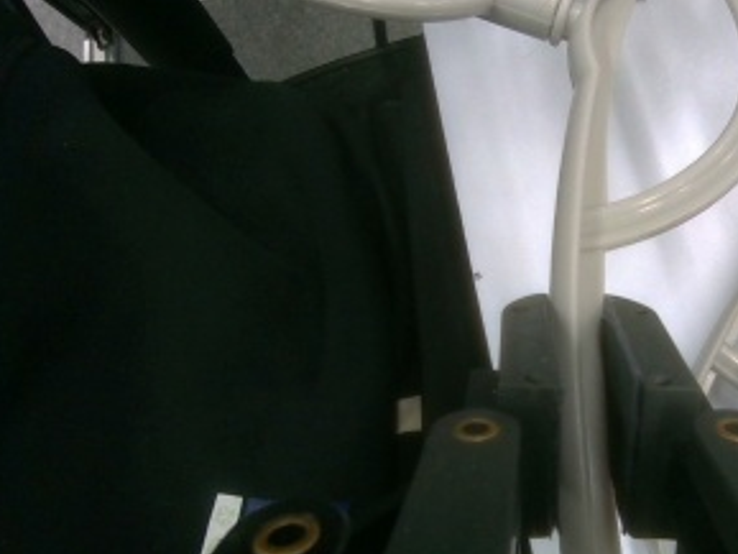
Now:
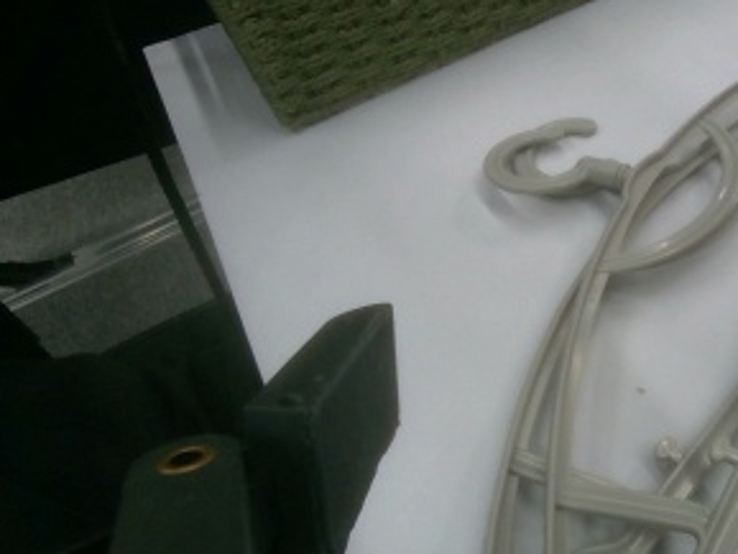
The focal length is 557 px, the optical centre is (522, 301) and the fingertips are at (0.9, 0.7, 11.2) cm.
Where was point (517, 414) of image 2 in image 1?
[735, 301]
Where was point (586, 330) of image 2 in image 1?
out of view
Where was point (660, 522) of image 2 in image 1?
out of view
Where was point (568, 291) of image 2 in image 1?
out of view
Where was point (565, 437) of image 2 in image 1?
out of view
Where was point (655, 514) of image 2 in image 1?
out of view
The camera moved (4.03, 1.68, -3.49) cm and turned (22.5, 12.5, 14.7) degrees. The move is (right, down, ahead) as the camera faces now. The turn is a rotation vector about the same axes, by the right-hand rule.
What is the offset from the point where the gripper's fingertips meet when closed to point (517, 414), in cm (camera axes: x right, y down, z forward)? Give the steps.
Match in image 1: (735, 301)
Lens distortion: small
Without the rotation = (735, 301) rotated by (-22.5, -12.5, -14.7) degrees = (634, 482)
Disparity in x = 634 - 517 = 117 px
Pixels from centre = 634 - 522 = 112 px
Depth = (focal length * move right - pixels from centre * move ahead) / disparity = (557 * 4.03 - 112 * (-3.49)) / 117 = (2244.71 - (-390.88)) / 117 = 2635.59 / 117 = 22.5 cm
Right of the camera = (x - centre x) * depth / focal length = (517 - 522) * 22.5 / 557 = -0.2 cm
Down from the camera = (y - centre y) * depth / focal length = (414 - 301) * 22.5 / 557 = 4.6 cm
Offset = (right, down, depth) - fingertips = (-0.2, 4.6, 22.5) - (0.9, 0.7, 11.2) = (-1.1, 3.9, 11.3) cm
Would the fingertips close on that exact spot? no
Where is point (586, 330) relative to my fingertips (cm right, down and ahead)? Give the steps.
Match in image 1: out of view, so can't triangulate
Estimated depth: about 24.3 cm
Right of the camera = (x - centre x) * depth / focal length = (586 - 522) * 24.3 / 557 = 2.8 cm
Down from the camera = (y - centre y) * depth / focal length = (330 - 301) * 24.3 / 557 = 1.3 cm
Offset = (right, down, depth) - fingertips = (2.8, 1.3, 24.3) - (0.9, 0.7, 11.2) = (1.9, 0.6, 13.1) cm
Would the fingertips close on that exact spot? no
